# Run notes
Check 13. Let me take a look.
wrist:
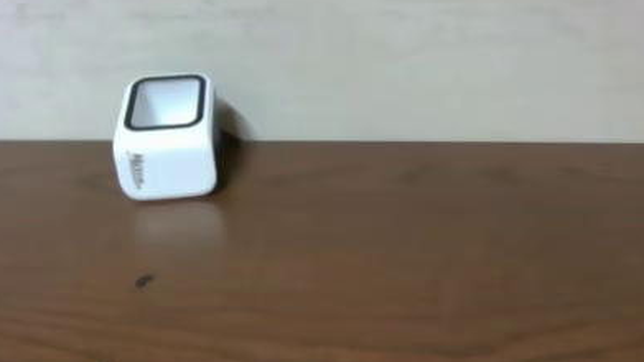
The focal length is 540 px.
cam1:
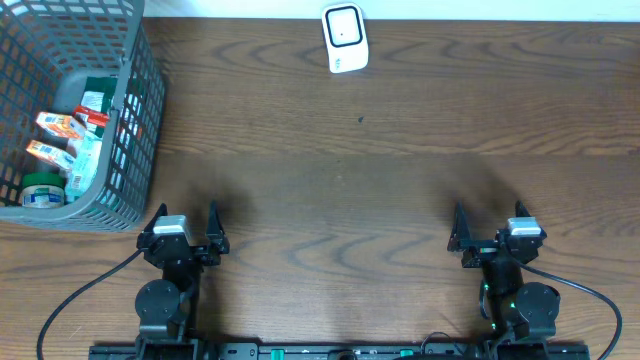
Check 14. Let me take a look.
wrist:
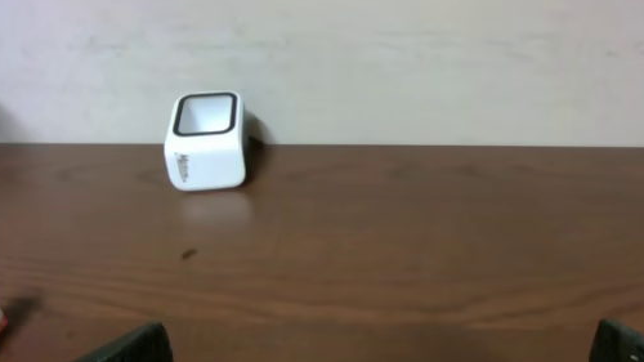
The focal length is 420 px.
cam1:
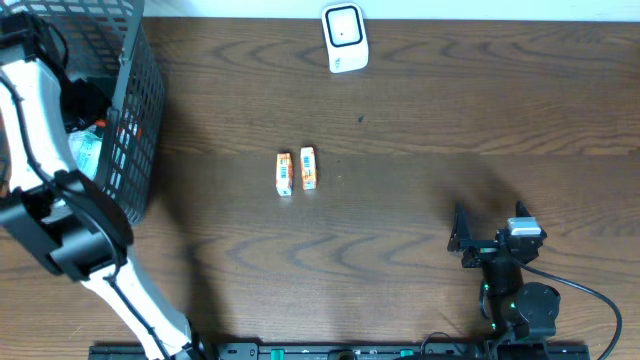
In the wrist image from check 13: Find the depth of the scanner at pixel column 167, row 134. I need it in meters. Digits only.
0.481

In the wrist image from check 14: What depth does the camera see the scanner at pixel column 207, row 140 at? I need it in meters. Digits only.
0.479

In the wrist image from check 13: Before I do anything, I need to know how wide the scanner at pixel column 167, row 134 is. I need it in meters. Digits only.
0.091

